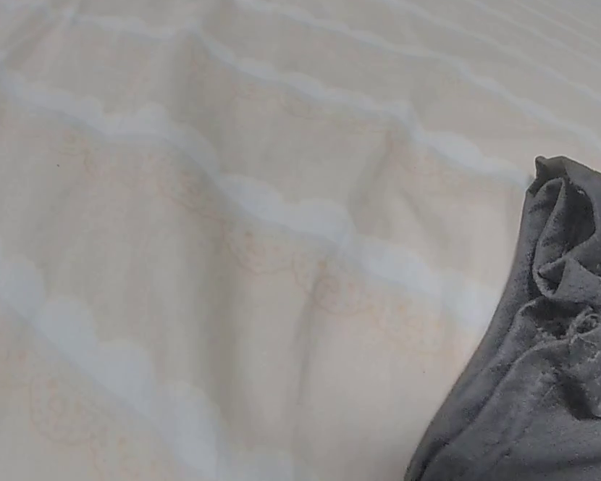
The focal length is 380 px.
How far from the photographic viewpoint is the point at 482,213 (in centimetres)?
14.0

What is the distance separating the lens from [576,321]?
86mm

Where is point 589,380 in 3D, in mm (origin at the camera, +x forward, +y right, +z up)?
(78, 79, -37)

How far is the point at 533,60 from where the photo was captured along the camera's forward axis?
9.68 inches

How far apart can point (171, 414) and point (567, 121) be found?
9.88 inches

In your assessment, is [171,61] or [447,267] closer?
[447,267]

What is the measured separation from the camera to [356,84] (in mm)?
197

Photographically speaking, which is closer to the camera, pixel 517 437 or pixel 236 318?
pixel 517 437

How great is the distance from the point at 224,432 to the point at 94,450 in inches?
1.34

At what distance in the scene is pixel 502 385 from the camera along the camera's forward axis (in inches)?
3.37

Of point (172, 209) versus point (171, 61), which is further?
point (171, 61)

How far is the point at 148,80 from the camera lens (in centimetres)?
18.8

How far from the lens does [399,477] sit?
0.078 meters

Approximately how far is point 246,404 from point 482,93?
20.7 centimetres

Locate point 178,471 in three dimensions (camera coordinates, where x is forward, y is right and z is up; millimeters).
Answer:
(80, -32, -52)

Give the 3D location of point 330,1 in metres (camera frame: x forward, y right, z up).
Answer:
(0.280, 0.013, 0.187)

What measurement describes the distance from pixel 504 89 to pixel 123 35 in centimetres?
24.5

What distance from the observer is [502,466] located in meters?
0.075

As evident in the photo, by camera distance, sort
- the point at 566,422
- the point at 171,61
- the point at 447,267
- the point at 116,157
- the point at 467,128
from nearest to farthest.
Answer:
1. the point at 566,422
2. the point at 447,267
3. the point at 116,157
4. the point at 467,128
5. the point at 171,61

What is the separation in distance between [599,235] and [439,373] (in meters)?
0.065

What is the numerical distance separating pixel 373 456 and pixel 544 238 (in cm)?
9.0

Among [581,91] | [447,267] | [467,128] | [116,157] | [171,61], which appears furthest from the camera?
[581,91]

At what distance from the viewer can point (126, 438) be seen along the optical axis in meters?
0.085
